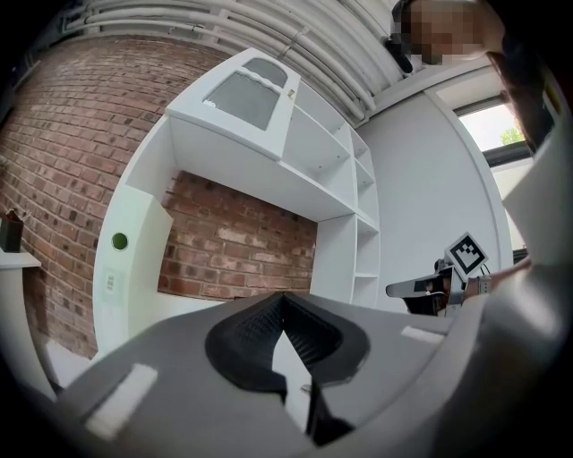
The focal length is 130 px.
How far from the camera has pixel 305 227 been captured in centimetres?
79.4

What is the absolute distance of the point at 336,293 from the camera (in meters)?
0.51

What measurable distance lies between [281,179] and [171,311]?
0.56 metres

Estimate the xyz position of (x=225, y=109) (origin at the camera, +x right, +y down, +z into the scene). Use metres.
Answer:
(-0.149, -0.296, 0.260)

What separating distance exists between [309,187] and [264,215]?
29.4 cm

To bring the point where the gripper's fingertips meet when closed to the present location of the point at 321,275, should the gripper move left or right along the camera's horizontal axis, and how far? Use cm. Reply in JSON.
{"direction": "right", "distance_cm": 17.1}

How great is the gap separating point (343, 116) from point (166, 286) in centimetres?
198.7

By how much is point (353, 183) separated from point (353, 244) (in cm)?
28.9

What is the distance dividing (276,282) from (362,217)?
51.5cm

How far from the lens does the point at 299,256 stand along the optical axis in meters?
0.74

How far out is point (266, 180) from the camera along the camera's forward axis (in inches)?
16.80

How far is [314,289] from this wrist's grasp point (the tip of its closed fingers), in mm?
588

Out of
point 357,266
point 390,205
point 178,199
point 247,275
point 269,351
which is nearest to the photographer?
point 269,351

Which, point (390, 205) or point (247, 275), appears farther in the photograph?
point (390, 205)

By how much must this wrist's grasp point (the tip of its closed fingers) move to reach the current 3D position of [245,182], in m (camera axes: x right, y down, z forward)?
(-0.146, -0.211, 0.349)

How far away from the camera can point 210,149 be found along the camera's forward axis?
30.9 cm

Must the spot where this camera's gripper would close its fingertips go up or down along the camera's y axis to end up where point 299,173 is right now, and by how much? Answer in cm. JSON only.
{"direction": "up", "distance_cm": 21.3}

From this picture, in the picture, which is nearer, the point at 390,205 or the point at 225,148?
the point at 225,148

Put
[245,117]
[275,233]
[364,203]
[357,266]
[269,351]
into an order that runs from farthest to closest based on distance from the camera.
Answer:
[364,203] → [357,266] → [275,233] → [245,117] → [269,351]

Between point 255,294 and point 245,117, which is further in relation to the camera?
point 255,294

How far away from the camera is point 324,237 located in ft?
2.19

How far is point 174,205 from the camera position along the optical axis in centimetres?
43.2

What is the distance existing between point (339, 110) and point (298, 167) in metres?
1.11

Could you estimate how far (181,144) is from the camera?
28.5 cm

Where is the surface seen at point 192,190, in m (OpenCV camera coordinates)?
(-0.374, -0.150, 0.476)

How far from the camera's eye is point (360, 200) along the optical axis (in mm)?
836

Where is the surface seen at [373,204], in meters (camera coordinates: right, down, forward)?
(0.566, -0.143, 0.759)
